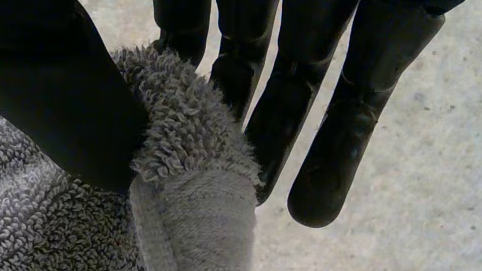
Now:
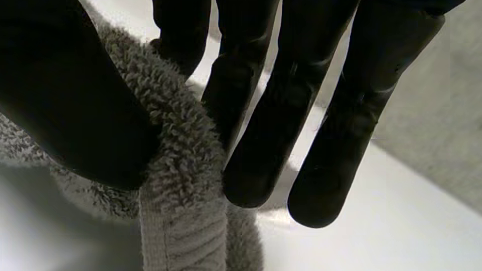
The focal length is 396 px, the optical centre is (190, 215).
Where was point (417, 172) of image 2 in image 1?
out of view
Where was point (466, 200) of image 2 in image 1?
out of view
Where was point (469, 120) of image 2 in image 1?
out of view
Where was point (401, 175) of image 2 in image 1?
out of view
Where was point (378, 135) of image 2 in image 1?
out of view
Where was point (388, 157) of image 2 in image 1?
out of view
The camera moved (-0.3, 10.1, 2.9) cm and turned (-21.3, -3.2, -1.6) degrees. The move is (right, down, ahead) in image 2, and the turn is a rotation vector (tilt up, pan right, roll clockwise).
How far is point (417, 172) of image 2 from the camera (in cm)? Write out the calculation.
In image 1: out of view, so can't triangulate
Depth by eye ~ 62.2 cm
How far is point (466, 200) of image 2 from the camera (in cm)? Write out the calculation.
In image 1: out of view, so can't triangulate
Depth by eye ~ 60.2 cm
